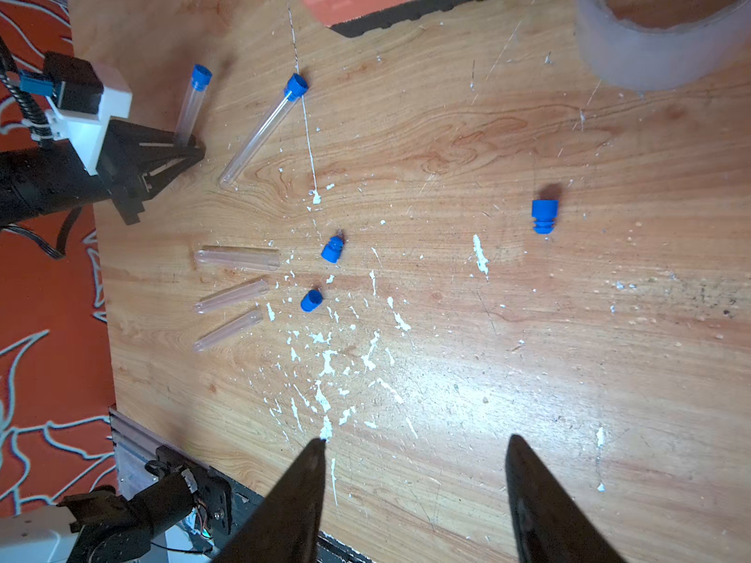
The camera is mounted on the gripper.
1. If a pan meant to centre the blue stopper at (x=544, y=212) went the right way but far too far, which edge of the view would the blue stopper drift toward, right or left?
left
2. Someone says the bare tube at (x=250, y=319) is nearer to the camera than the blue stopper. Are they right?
no
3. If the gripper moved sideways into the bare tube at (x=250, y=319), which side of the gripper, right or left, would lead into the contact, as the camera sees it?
left
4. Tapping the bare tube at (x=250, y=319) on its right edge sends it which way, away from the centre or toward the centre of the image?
away from the centre
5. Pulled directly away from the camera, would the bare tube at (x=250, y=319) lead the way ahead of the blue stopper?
yes
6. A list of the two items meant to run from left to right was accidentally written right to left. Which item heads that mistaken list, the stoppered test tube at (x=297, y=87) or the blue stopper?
the blue stopper
